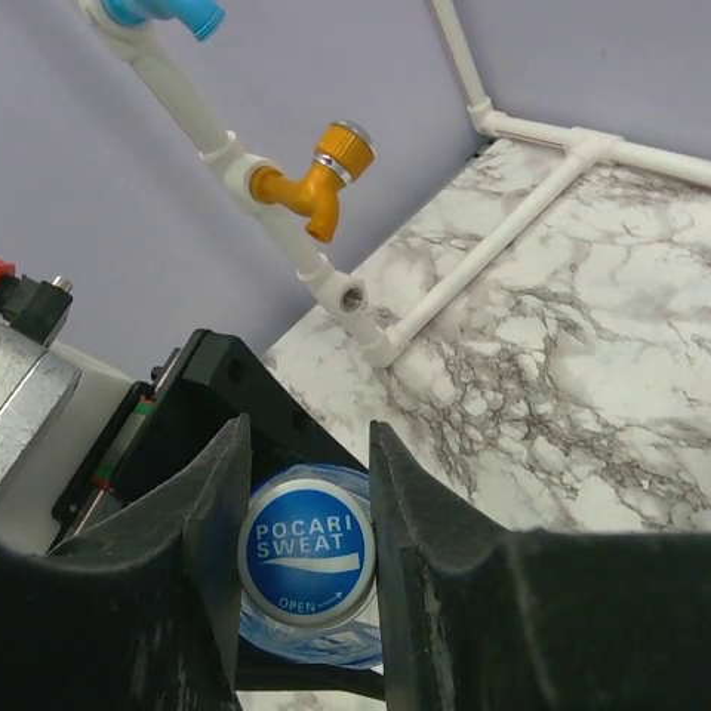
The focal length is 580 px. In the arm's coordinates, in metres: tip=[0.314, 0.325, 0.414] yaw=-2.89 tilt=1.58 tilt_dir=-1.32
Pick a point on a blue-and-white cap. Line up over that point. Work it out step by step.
Blue-and-white cap: pixel (307, 536)
Going straight down, the gripper lands at: (572, 702)
Error right in the picture ≈ 0.005 m (measured in the arm's xy plane; from this camera angle, the point appears left of the landing spot)
Error up in the picture ≈ -0.033 m (measured in the arm's xy plane; from this camera angle, the point appears above the landing spot)
Picture right, in the arm's axes = (cos(yaw), sin(yaw)) = (cos(-2.89), sin(-2.89)) = (-0.969, -0.249)
Picture up, in the arm's axes = (-sin(yaw), cos(yaw)) = (0.249, -0.969)
Move = error right * picture right + error up * picture up = 0.005 * (-0.969, -0.249) + (-0.033) * (0.249, -0.969) = (-0.013, 0.031) m
Target = tip + move = (0.314, 0.325) + (-0.013, 0.031) = (0.301, 0.356) m
Length of the move = sqrt((-0.013)^2 + 0.031^2) = 0.034 m
Lined up before moving (within 0.02 m)? 0.034 >= 0.02, so no
